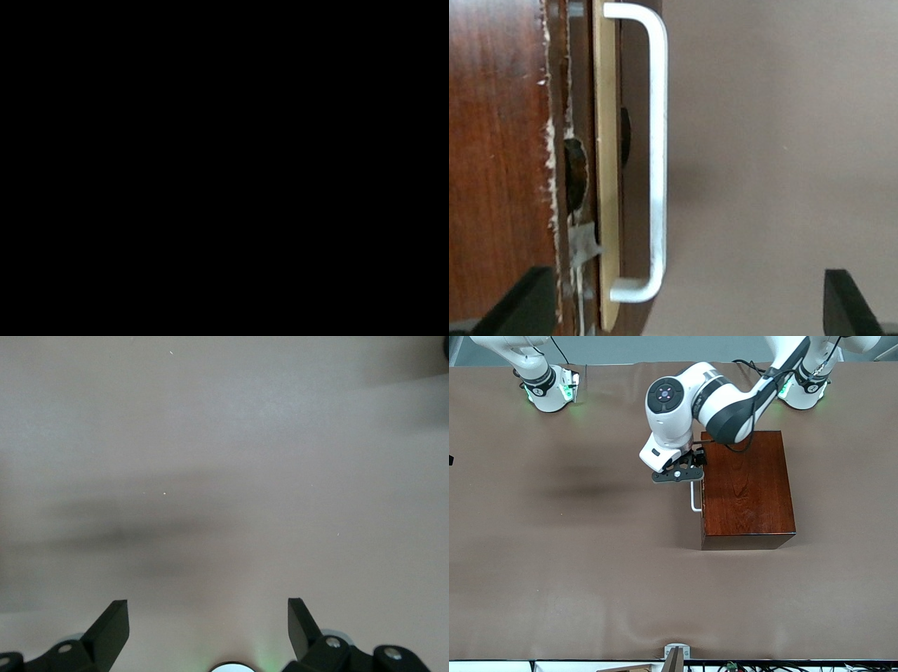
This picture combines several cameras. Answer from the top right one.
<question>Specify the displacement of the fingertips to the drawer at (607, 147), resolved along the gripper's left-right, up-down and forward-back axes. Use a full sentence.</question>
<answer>Your fingertips get to the drawer at (607, 147) if you move the hand 0.049 metres to the left, 0.041 metres up and 0.085 metres forward.</answer>
